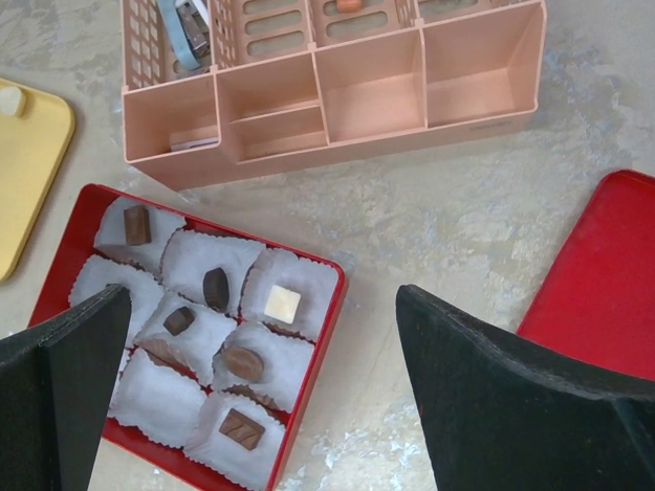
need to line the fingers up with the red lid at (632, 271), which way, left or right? right
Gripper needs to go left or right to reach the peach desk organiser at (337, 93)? right
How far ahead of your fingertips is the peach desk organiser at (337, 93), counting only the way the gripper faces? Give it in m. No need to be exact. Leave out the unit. 0.28
